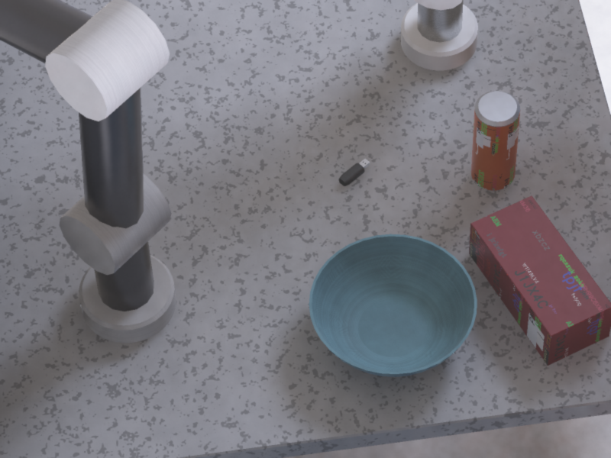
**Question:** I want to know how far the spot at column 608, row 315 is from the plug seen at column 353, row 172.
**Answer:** about 37 cm

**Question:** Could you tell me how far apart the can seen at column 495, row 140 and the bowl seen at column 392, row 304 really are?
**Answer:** about 23 cm

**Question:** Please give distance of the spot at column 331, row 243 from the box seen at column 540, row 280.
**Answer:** about 27 cm

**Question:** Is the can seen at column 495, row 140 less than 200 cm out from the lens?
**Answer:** no

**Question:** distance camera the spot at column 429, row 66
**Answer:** about 288 cm

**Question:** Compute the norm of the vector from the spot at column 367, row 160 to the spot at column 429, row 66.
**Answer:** about 17 cm

